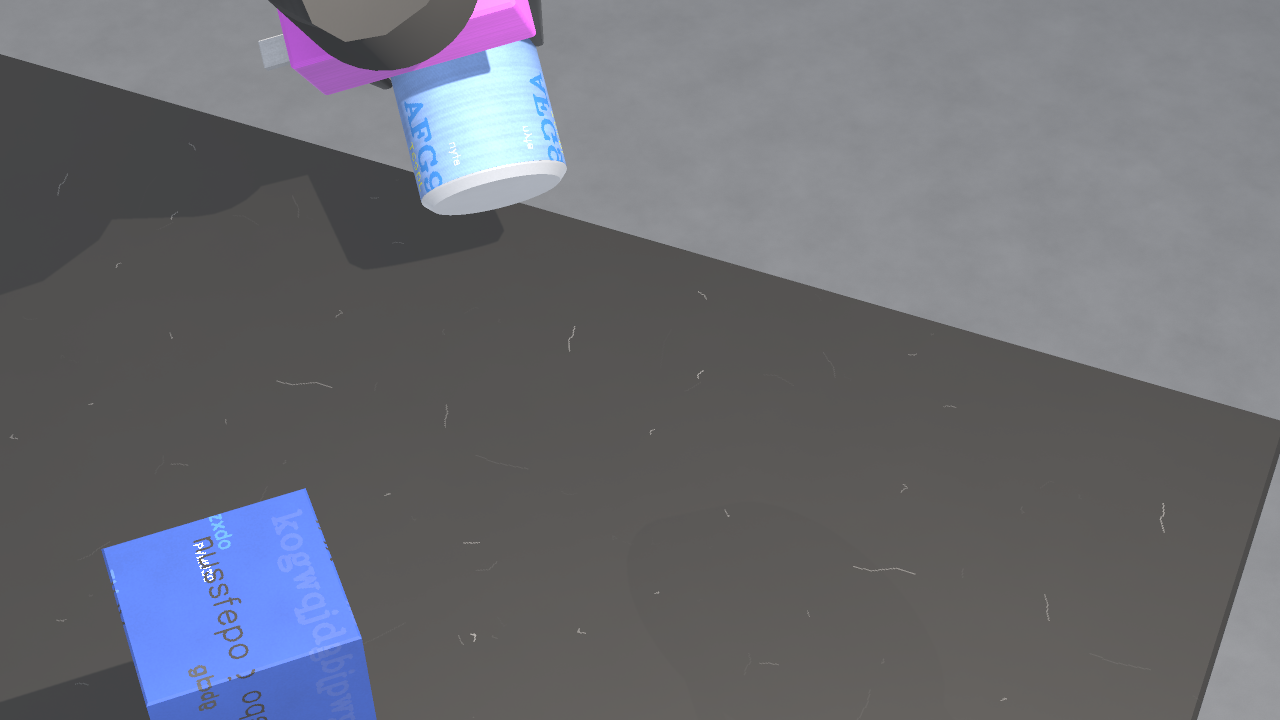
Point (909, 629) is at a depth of 974 mm.
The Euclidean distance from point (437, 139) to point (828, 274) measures 1076 mm.
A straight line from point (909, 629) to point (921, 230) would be 1115 mm long.
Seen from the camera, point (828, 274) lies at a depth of 2019 mm.
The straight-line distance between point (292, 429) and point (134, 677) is 150 mm.
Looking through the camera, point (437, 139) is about 974 mm away.
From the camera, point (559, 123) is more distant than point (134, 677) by 1201 mm.
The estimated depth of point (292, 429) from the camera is 1059 mm.
